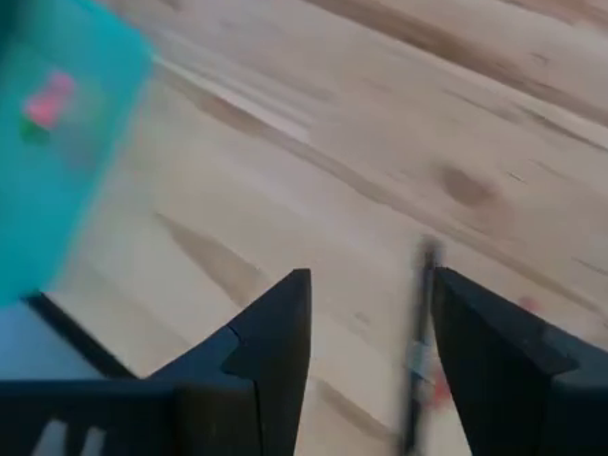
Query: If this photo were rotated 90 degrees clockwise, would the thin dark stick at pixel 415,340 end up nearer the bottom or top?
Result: bottom
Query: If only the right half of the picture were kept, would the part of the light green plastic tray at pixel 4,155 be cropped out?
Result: yes
